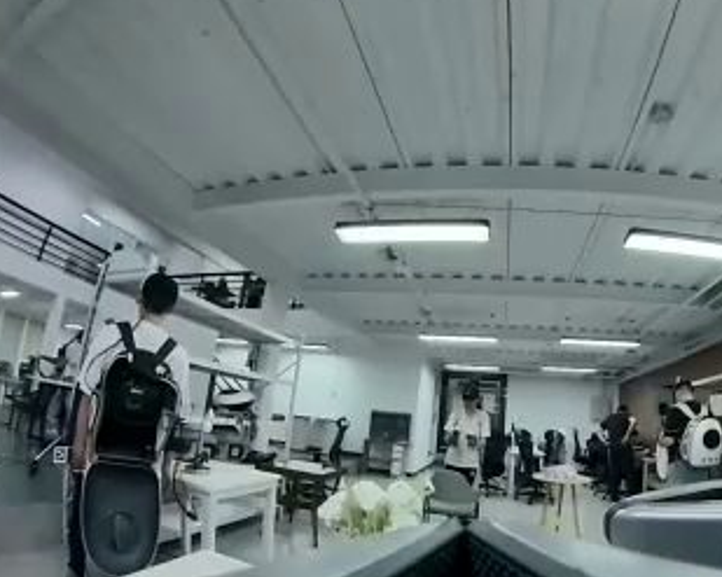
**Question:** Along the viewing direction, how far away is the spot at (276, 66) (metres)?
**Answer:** The depth is 1.924 m.

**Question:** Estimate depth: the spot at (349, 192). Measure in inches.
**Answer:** Roughly 104.0 in.

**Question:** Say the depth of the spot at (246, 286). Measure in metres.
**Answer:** 4.995 m from the camera.

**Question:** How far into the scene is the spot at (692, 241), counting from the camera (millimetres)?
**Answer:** Maybe 1803 mm.

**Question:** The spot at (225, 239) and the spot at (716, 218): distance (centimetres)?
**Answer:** It's about 446.8 cm.

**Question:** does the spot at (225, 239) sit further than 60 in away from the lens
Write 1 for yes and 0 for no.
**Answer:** 1

